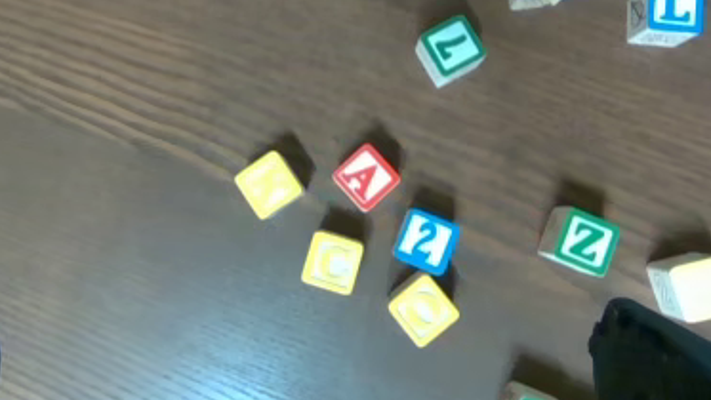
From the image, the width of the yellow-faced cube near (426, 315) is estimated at 31 mm.
